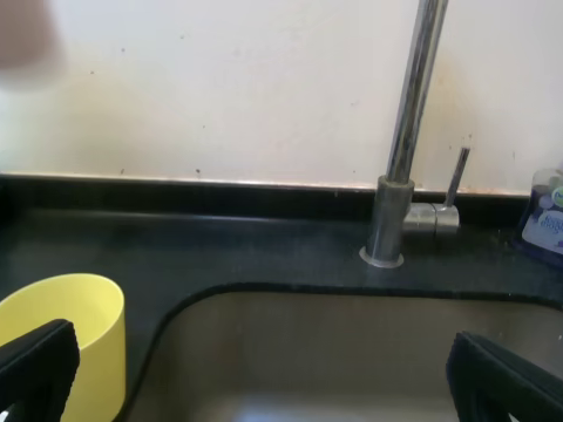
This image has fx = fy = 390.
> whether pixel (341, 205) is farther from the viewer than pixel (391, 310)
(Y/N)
Y
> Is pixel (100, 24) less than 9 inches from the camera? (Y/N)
N
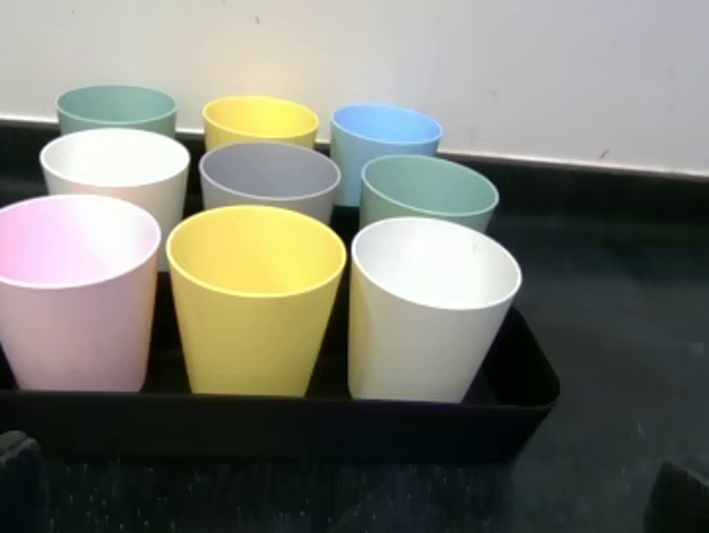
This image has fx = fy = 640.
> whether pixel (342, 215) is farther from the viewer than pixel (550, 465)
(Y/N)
Y
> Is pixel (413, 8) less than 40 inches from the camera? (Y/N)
Y
